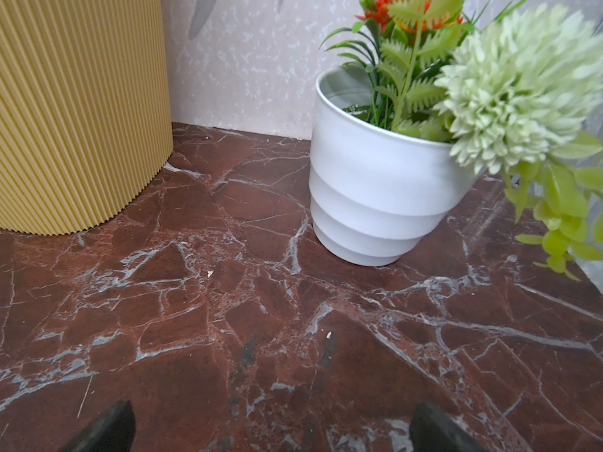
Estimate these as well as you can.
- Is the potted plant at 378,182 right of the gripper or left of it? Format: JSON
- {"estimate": "right"}
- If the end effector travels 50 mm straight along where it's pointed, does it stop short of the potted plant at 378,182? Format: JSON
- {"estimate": true}
